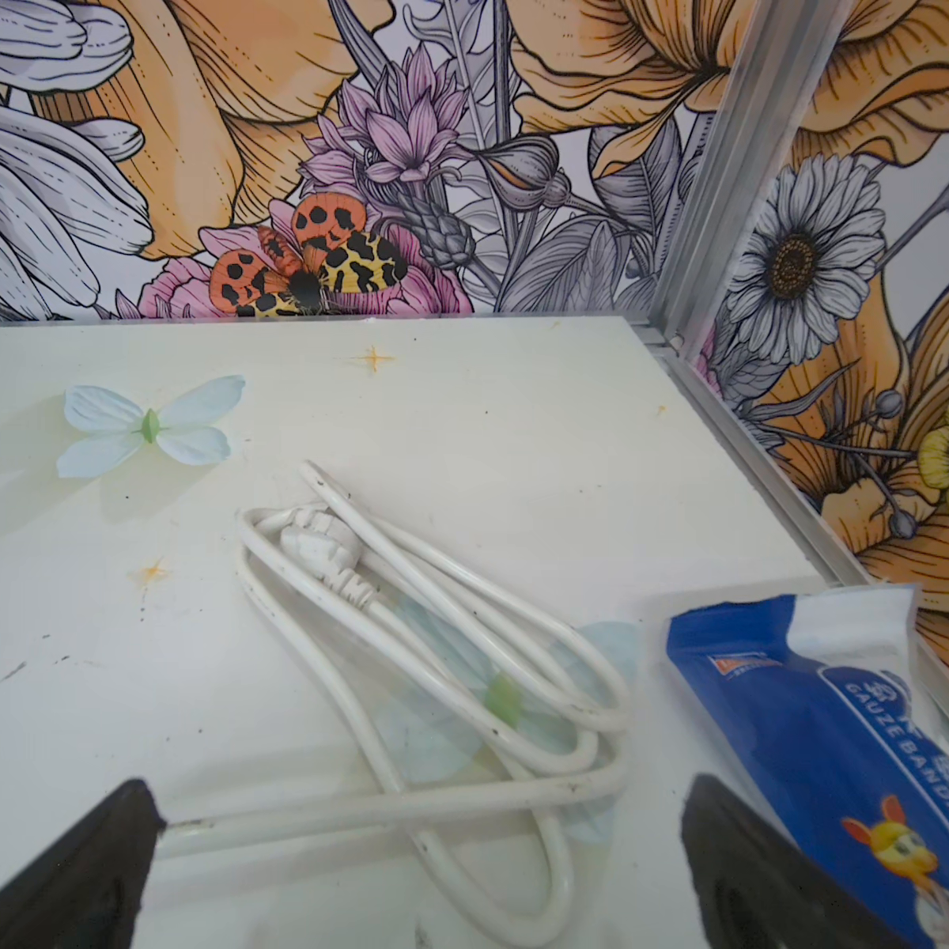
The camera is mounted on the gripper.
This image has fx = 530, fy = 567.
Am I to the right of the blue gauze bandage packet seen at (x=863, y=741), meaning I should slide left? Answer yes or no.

No

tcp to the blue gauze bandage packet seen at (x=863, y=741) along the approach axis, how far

Approx. 5.5 centimeters

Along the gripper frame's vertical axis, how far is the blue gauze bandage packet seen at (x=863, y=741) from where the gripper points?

Down by 5.0 centimeters

